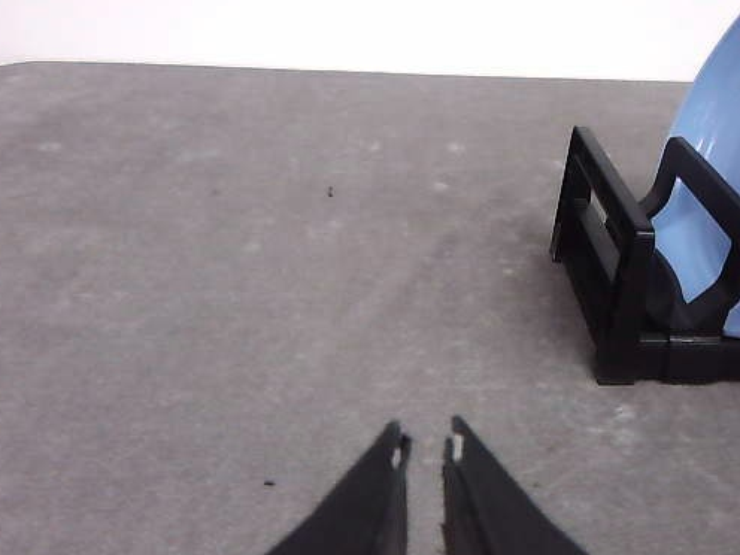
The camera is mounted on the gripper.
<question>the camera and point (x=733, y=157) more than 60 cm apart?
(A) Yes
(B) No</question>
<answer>B</answer>
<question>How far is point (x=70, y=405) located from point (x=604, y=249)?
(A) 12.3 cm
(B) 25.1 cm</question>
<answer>B</answer>
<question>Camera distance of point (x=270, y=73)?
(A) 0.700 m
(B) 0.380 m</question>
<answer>A</answer>
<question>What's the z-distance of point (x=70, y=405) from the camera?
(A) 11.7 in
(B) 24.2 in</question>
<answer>A</answer>
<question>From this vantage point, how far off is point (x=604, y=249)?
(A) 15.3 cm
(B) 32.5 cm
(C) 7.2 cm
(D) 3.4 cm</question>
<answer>B</answer>
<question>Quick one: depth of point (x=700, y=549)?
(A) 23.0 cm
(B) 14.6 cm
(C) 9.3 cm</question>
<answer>A</answer>
